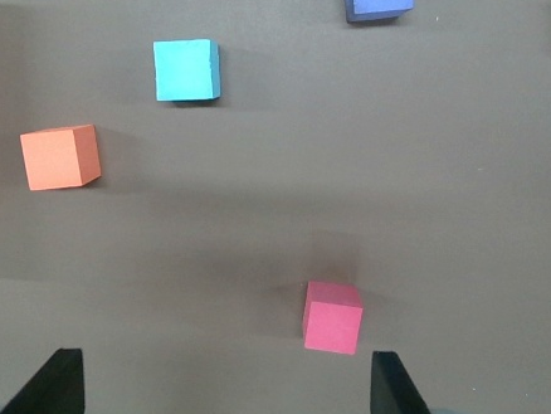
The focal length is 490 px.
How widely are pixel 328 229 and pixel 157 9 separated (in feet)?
1.06

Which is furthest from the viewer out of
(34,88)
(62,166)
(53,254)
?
(53,254)

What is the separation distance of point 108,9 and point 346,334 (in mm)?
454

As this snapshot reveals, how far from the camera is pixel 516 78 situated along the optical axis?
21.45 inches

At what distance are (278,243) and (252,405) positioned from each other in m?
0.23

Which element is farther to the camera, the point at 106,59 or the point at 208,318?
the point at 208,318

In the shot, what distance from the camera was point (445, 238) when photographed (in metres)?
0.59

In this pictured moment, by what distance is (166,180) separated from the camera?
1.910 feet

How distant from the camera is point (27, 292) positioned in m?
0.62

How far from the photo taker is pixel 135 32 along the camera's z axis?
539mm

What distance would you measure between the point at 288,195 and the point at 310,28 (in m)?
0.19

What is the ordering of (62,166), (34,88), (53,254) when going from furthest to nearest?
(53,254) → (34,88) → (62,166)

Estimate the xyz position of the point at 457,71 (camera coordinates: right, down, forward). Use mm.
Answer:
(204, -153, 544)

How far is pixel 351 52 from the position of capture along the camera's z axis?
54.1 cm

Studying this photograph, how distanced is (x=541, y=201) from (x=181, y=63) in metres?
0.44

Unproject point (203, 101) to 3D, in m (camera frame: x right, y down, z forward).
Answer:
(-0.084, -0.123, 0.557)

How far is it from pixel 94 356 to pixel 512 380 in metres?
0.54

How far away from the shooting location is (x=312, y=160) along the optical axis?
573mm

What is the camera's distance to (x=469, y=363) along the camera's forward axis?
0.64 m

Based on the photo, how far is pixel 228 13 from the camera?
53.2 cm

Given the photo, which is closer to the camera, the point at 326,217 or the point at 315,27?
the point at 315,27

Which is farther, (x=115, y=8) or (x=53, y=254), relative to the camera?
(x=53, y=254)

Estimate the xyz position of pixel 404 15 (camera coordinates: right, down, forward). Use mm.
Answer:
(143, -212, 530)
